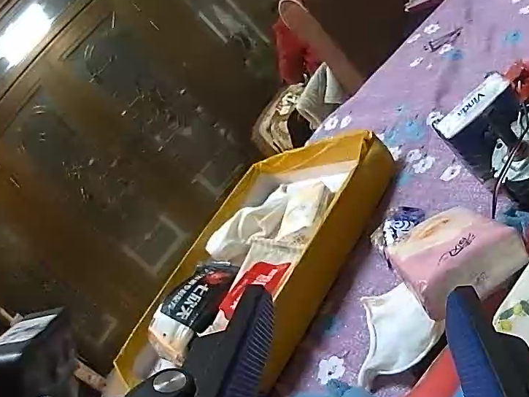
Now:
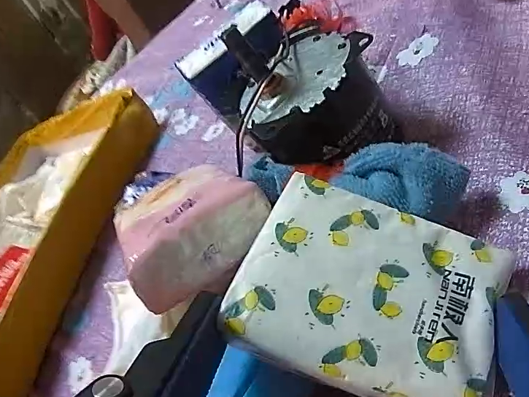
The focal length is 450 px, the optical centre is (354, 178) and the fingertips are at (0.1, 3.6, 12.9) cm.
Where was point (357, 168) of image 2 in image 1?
out of view
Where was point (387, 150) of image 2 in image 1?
out of view
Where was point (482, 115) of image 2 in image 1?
out of view
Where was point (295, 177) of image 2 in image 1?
out of view
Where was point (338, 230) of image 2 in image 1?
out of view
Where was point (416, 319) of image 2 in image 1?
out of view
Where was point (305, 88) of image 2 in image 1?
out of view
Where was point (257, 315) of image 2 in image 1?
[520, 318]
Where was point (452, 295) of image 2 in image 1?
out of view
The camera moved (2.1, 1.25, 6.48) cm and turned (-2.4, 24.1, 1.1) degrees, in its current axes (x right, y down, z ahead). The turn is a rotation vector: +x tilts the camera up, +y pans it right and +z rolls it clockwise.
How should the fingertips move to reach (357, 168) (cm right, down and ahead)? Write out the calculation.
Match in image 1: out of view, so can't triangulate
Depth by eye ≈ 15.6 cm
Right of the camera = (x − centre x) × depth / focal length = (357 − 354) × 15.6 / 450 = 0.1 cm
Down from the camera = (y − centre y) × depth / focal length = (168 − 178) × 15.6 / 450 = -0.3 cm
Offset = (right, down, depth) − fingertips = (0.1, -0.3, 15.6) − (0.1, 3.6, 12.9) = (0.0, -3.9, 2.7) cm
Between the fingers? no
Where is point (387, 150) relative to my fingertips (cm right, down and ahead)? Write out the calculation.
Match in image 1: out of view, so can't triangulate
Depth by eye ≈ 15.7 cm
Right of the camera = (x − centre x) × depth / focal length = (387 − 354) × 15.7 / 450 = 1.2 cm
Down from the camera = (y − centre y) × depth / focal length = (150 − 178) × 15.7 / 450 = -1.0 cm
Offset = (right, down, depth) − fingertips = (1.2, -1.0, 15.7) − (0.1, 3.6, 12.9) = (1.1, -4.6, 2.8) cm
Between the fingers? no
